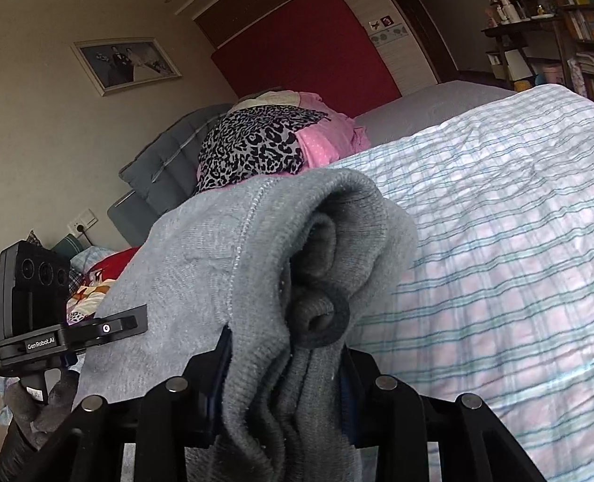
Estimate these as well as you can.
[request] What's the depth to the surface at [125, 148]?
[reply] The camera is 64.7 inches from the surface at [125, 148].
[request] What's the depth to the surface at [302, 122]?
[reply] The camera is 45.9 inches from the surface at [302, 122].
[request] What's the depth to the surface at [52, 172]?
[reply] The camera is 44.0 inches from the surface at [52, 172].
